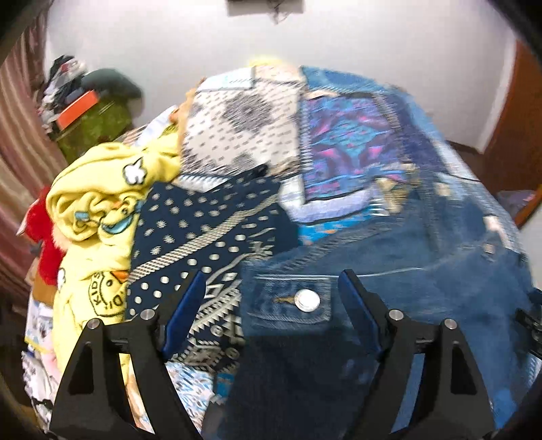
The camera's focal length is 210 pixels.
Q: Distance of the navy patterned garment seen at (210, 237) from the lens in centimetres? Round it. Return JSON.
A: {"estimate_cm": 25}
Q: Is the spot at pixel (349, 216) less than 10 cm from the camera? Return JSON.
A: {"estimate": false}
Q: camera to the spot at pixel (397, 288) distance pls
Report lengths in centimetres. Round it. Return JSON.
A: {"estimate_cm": 17}
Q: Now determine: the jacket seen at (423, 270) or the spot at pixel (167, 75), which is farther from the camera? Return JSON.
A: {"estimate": "spot at pixel (167, 75)"}
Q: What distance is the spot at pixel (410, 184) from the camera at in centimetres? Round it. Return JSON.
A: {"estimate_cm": 28}
